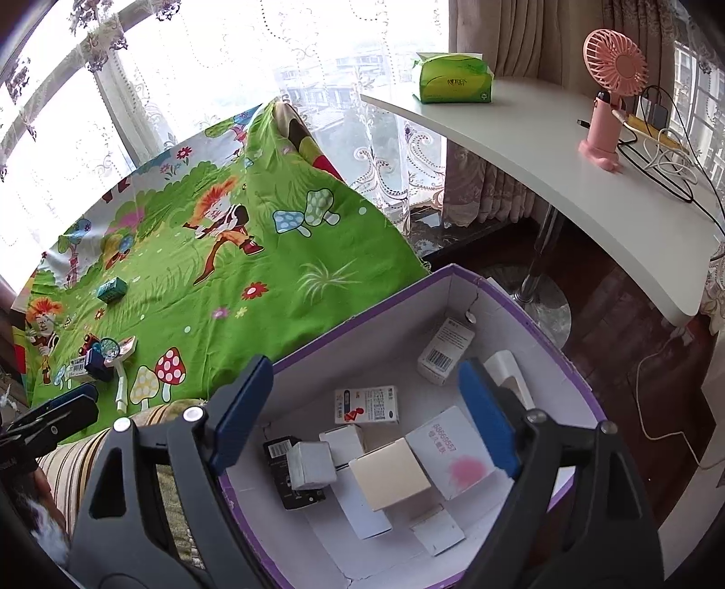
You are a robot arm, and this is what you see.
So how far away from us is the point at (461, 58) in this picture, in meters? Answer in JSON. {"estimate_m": 0.343}
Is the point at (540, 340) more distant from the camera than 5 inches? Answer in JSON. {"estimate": true}
